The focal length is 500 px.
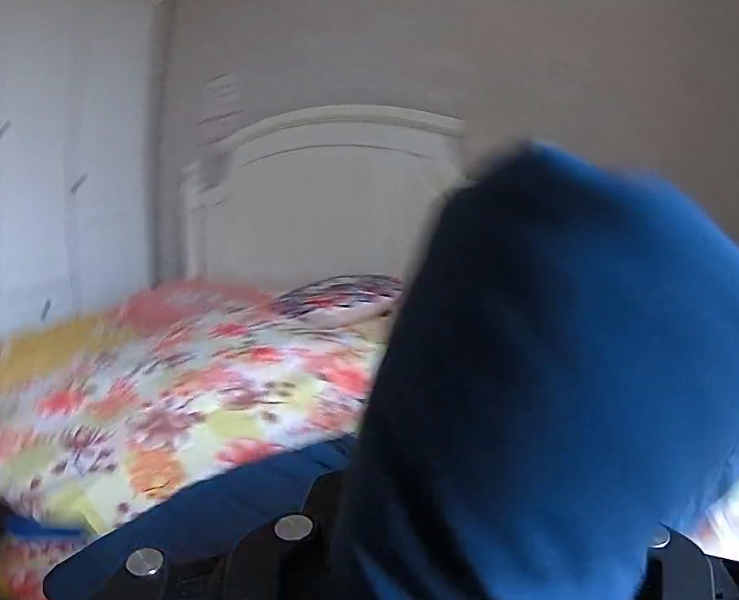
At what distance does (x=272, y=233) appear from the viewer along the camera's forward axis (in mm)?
1827

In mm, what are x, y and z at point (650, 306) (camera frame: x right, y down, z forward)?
(35, 1, 55)

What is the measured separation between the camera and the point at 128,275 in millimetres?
2306

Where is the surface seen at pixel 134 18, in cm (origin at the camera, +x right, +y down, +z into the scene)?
(-123.0, -137.7, 199.6)

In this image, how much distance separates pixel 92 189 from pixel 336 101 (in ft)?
4.259

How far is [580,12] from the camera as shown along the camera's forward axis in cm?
111.8

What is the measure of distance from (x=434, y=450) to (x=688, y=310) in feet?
0.128

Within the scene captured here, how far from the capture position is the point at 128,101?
6.942 ft

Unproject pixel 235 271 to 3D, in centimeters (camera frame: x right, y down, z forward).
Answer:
(-55.0, -11.7, 198.4)

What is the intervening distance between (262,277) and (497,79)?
111.6 cm

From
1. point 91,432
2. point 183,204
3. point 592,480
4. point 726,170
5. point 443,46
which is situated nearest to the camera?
point 592,480

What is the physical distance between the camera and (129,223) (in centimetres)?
226.9

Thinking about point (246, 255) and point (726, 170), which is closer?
point (726, 170)

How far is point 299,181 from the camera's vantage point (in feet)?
5.614

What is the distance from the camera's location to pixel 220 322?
0.816 metres

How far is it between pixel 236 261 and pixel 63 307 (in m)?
0.921

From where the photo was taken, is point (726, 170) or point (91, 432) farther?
point (726, 170)

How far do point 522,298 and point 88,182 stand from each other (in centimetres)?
247.0

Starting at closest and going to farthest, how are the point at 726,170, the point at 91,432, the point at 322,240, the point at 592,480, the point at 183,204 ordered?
the point at 592,480 → the point at 91,432 → the point at 726,170 → the point at 322,240 → the point at 183,204

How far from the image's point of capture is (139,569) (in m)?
0.069

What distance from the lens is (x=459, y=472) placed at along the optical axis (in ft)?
0.200

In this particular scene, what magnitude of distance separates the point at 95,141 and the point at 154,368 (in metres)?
1.909

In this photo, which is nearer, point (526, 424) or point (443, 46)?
point (526, 424)
